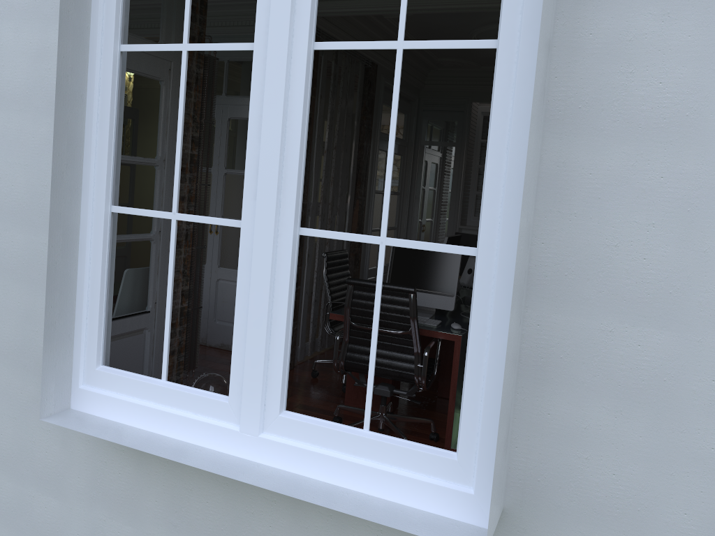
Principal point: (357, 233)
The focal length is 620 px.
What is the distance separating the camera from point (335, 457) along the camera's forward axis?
1792mm

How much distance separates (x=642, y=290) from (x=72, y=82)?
1.86m

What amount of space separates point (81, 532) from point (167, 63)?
2.42 m

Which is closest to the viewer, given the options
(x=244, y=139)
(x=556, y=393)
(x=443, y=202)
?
(x=556, y=393)

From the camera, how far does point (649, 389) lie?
1.59 metres

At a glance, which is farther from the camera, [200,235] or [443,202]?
[443,202]

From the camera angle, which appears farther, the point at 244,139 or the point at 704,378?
the point at 244,139

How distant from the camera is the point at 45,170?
2386mm

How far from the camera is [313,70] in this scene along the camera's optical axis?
194 inches

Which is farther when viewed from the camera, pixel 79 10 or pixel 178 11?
pixel 178 11

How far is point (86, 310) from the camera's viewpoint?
7.09ft

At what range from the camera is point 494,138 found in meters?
1.60

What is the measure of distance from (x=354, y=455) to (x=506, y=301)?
0.64 m

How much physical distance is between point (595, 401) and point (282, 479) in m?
0.91

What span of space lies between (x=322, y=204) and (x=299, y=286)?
0.79 meters

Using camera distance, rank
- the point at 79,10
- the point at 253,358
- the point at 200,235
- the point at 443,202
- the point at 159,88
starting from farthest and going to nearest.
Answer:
1. the point at 443,202
2. the point at 200,235
3. the point at 159,88
4. the point at 79,10
5. the point at 253,358

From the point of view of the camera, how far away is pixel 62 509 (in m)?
2.41

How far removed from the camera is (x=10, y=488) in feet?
8.27

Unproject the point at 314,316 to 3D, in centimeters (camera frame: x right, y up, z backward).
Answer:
(-38, -74, -553)

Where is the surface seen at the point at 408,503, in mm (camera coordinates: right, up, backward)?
(142, -747, -1709)

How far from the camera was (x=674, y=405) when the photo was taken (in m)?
1.57

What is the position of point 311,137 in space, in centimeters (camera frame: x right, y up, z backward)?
(-37, 78, -502)

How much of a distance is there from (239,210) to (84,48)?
3.41 metres
